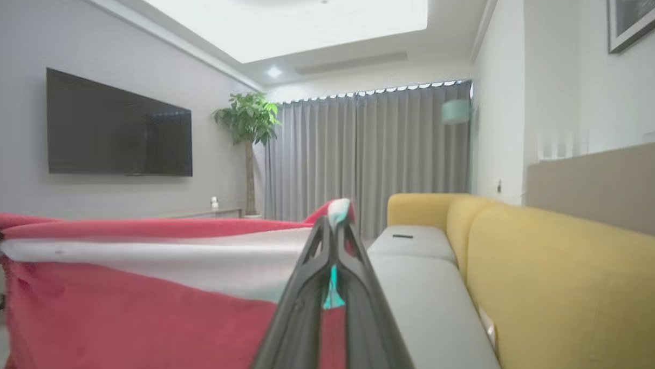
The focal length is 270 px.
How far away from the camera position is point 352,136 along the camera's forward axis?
3879 mm

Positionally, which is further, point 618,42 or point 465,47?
point 465,47

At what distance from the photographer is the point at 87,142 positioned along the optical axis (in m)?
1.973

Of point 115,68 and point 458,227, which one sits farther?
point 115,68

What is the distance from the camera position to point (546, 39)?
1476 mm

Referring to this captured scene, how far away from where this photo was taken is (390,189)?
144.94 inches

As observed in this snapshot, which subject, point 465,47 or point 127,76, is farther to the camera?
point 465,47

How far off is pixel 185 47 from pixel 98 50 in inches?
35.41

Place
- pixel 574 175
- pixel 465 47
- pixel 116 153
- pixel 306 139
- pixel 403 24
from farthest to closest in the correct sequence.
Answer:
pixel 306 139 → pixel 465 47 → pixel 403 24 → pixel 116 153 → pixel 574 175

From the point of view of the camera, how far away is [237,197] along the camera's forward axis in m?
3.703

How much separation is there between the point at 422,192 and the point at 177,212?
115.94 inches

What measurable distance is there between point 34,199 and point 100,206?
0.422 metres

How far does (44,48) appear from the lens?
179.2 centimetres

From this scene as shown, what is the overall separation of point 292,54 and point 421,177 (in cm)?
224.8

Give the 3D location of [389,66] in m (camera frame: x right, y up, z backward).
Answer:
(0.837, 1.588, -3.689)

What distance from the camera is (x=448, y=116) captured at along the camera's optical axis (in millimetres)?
2981

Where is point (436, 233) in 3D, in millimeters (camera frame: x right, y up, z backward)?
(949, -422, -2270)

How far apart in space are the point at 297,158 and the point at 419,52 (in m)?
2.166

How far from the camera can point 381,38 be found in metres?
2.983

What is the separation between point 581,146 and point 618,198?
0.853 metres

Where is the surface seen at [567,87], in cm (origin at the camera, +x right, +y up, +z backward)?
(132.6, 53.8, -143.6)

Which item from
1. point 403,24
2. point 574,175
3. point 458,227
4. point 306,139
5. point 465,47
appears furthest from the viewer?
point 306,139

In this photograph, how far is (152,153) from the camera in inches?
97.48
